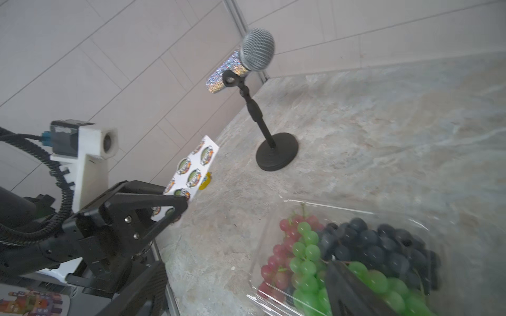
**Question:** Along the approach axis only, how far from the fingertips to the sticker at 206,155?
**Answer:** Roughly 12.9 centimeters ahead of the tips.

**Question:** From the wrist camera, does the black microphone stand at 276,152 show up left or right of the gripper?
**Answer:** It's right for the black microphone stand.

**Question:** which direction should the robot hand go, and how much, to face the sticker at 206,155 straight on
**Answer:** The move is 4.7 centimeters to the left and 0.7 centimeters up.

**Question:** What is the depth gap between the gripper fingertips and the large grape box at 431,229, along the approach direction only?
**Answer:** Approximately 11.4 centimeters.

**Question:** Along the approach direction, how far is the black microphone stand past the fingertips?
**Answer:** The black microphone stand: 35.3 centimeters.

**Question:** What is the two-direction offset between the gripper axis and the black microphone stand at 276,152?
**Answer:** To line the gripper up with the black microphone stand at 276,152 in its own frame, it should move 7.5 centimeters to the right and 7.8 centimeters down.

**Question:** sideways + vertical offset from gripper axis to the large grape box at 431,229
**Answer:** The sideways and vertical offset from the gripper's axis to the large grape box at 431,229 is 24.3 centimeters to the right and 8.3 centimeters down.

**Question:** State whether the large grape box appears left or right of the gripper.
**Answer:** It's right for the large grape box.

